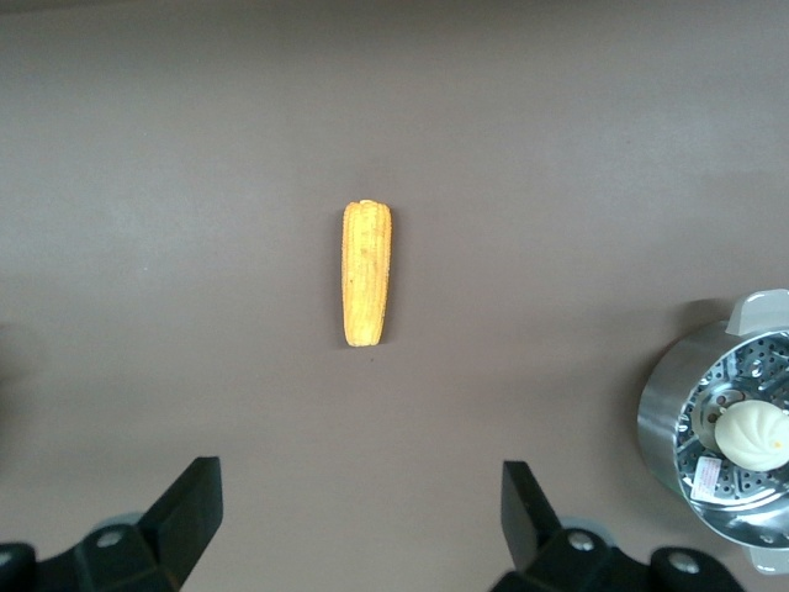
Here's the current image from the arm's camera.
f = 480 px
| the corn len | 6.0 in |
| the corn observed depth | 19.4 in |
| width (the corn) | 1.9 in |
